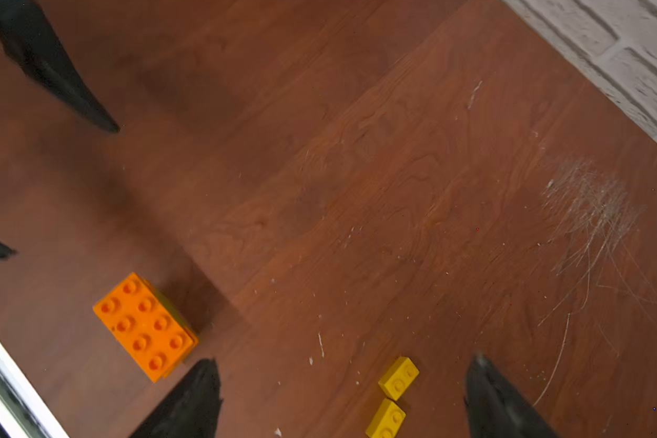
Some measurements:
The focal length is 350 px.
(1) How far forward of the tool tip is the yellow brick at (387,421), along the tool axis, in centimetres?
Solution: 12.1
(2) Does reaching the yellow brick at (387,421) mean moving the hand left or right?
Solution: right
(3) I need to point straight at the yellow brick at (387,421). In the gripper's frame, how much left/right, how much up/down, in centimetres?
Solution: right by 3.4, then down by 21.9
